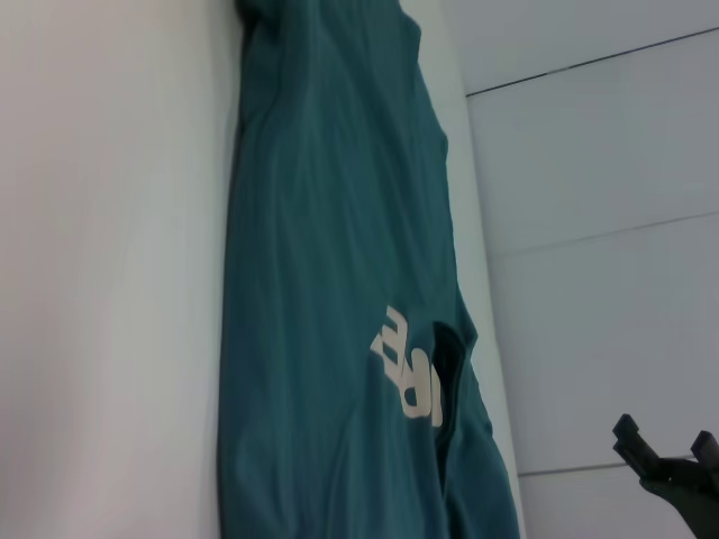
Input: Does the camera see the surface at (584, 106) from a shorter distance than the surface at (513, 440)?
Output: No.
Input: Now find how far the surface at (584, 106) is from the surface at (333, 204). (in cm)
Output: 108.4
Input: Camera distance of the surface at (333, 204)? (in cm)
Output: 35.3
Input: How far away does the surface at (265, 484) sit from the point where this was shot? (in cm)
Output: 22.4
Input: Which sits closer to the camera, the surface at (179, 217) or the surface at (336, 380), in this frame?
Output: surface at (179, 217)
